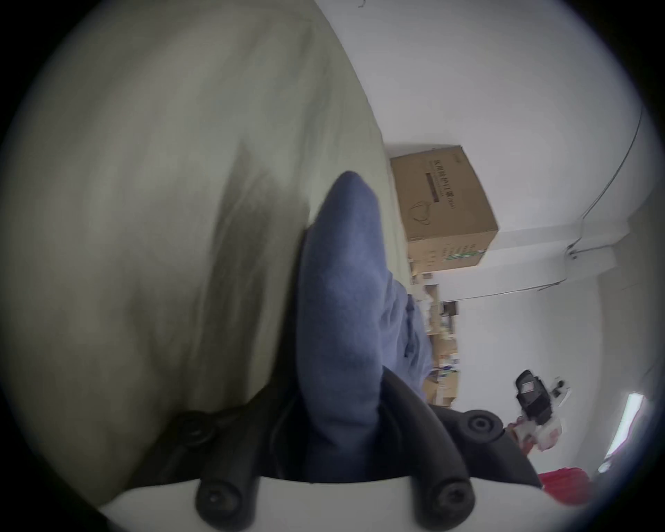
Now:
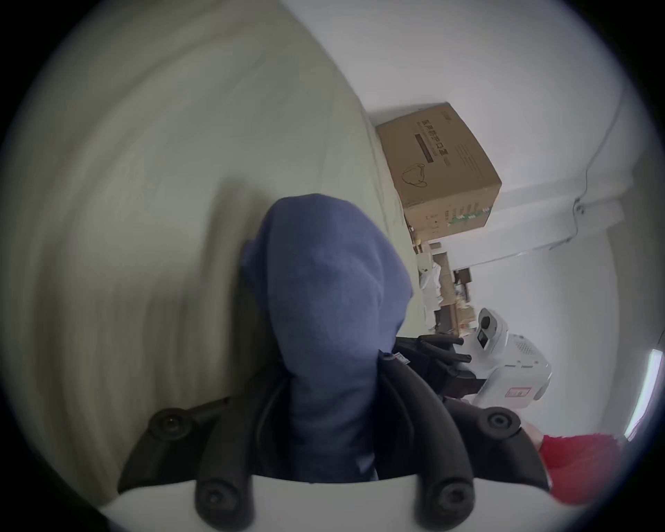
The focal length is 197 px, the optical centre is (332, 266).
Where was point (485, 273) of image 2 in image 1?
[474, 307]
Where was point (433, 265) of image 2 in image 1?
[426, 296]
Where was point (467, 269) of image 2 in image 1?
[454, 302]
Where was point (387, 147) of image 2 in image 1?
[398, 181]
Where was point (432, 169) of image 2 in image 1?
[437, 207]
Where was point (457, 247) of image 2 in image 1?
[448, 281]
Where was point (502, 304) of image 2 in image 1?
[487, 339]
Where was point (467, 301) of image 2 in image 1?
[451, 333]
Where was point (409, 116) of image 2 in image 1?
[422, 154]
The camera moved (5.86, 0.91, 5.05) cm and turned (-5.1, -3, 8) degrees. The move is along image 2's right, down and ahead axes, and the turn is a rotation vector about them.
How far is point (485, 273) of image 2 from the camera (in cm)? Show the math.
In image 1: (474, 307)
Lens distortion: too large to triangulate
Estimated depth ≈ 249.6 cm
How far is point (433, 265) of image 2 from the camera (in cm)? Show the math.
In image 1: (426, 296)
Lens distortion: too large to triangulate
Estimated depth ≈ 89.0 cm
